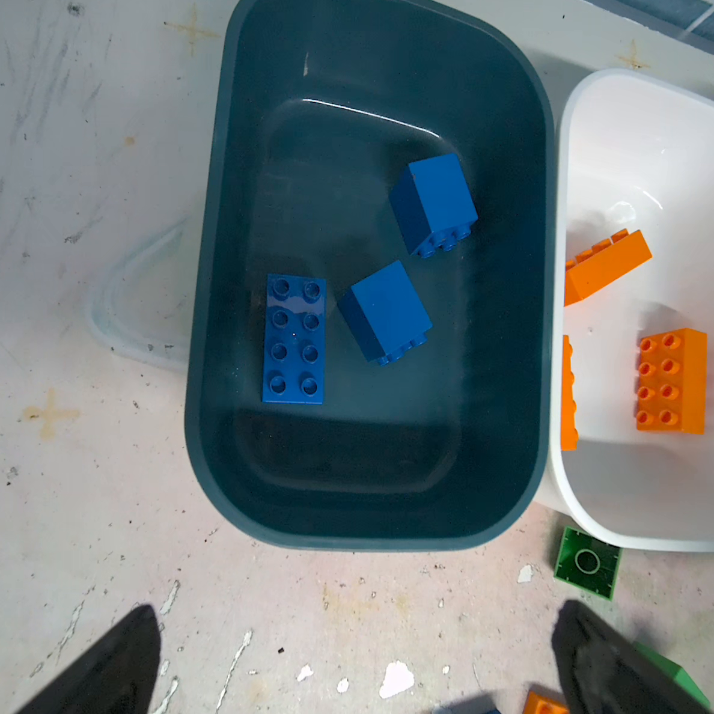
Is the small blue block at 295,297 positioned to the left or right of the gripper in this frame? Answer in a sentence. Horizontally, the small blue block at 295,297 is offset from the gripper to the left.
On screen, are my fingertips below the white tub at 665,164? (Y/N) Y.
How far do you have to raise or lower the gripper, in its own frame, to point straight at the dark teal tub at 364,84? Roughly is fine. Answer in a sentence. The gripper's vertical error to the dark teal tub at 364,84, expressed in its own frame, is 13 cm up.
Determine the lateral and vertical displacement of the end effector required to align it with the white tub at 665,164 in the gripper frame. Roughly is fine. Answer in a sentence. Aligning the claw with the white tub at 665,164 in the gripper's frame takes 21 cm right and 9 cm up.
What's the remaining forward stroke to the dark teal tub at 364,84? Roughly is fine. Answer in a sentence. Measured along the approach axis, the fingertips are short of the dark teal tub at 364,84 by 22 cm.
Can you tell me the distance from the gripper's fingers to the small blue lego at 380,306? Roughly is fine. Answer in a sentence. From the end effector fingertips to the small blue lego at 380,306 it is 15 cm.
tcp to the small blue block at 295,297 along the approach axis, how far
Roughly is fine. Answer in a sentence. The axial distance from the jaws to the small blue block at 295,297 is 15 cm.
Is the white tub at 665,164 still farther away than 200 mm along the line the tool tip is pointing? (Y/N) Y
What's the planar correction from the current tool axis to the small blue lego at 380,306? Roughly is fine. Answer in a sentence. The sideways and vertical offset from the gripper's axis to the small blue lego at 380,306 is 2 cm right and 3 cm up.
